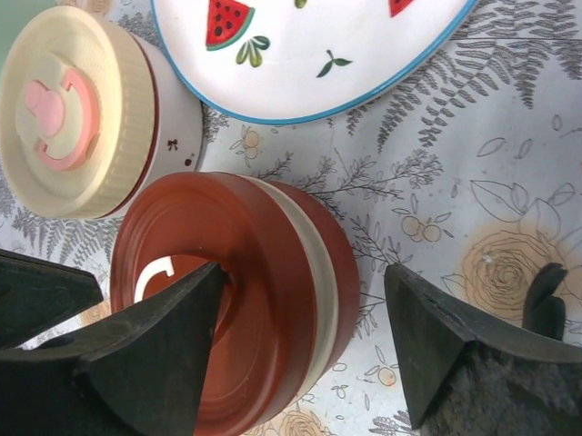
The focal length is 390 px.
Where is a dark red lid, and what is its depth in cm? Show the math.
Location: (203, 217)
Edge pixels: (148, 187), (291, 400)
Size in pixels = sqrt((291 - 148)^2 + (400 - 187)^2) = 257 px
Physical size: about 10.8 cm
Depth = focal length * physical size / size in pixels = 390 * 10.8 / 257 = 16.4 cm
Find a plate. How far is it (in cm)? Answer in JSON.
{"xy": [283, 61], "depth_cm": 21.1}
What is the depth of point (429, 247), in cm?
18.6
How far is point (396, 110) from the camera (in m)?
0.191
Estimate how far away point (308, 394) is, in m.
0.218
